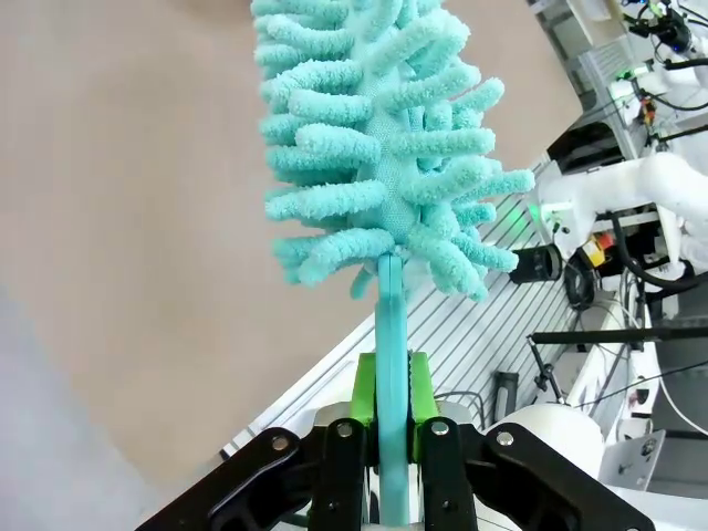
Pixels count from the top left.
[request] Please tell me the depth of the duster @ [376, 145] as seen from the camera.
[reply] 11.4 cm
[request] depth of the point at [73, 426]
[reply] 28.7 cm
[request] Let me know whether the point at [641, 75] is farther from the camera than 100 cm. True or false?
[reply] True
